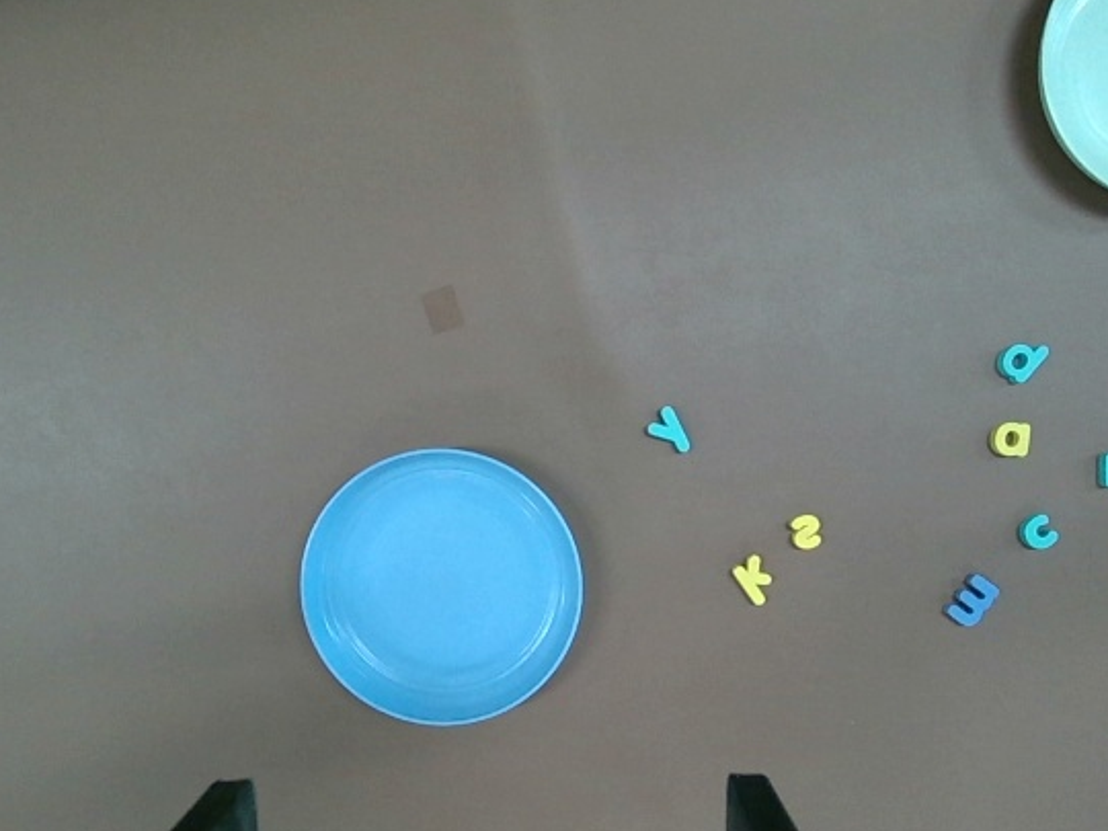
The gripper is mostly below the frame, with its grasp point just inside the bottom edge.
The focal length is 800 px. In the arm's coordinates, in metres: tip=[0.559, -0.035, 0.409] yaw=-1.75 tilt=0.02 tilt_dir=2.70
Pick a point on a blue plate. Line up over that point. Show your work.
Blue plate: pixel (442, 563)
Going straight down, the gripper lands at: (534, 519)
Error right in the picture ≈ -0.067 m
Error up in the picture ≈ -0.032 m
Picture right, in the arm's axes = (cos(yaw), sin(yaw)) = (cos(-1.75), sin(-1.75)) = (-0.178, -0.984)
Picture up, in the arm's axes = (-sin(yaw), cos(yaw)) = (0.984, -0.178)
Move = error right × picture right + error up × picture up = -0.067 × (-0.178, -0.984) + (-0.032) × (0.984, -0.178) = (-0.020, 0.072) m
Goal = tip + move = (0.559, -0.035) + (-0.020, 0.072) = (0.539, 0.037) m
Length of the move = √((-0.020)² + 0.072²) = 0.075 m
Lined up to begin with (within 0.02 m)? 0.075 ≥ 0.02, so no
